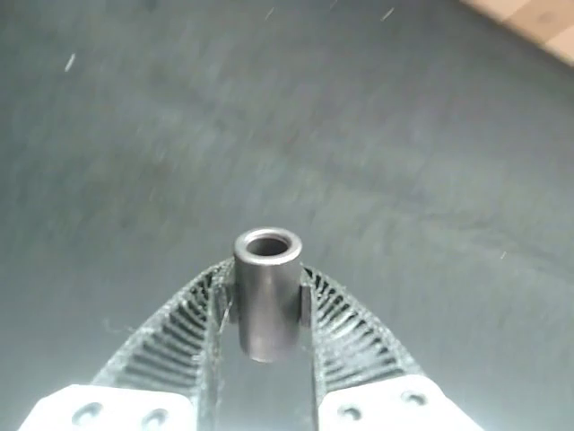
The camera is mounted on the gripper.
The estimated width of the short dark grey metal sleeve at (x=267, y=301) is 0.8 inches.
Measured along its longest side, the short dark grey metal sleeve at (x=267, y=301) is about 1.7 inches.
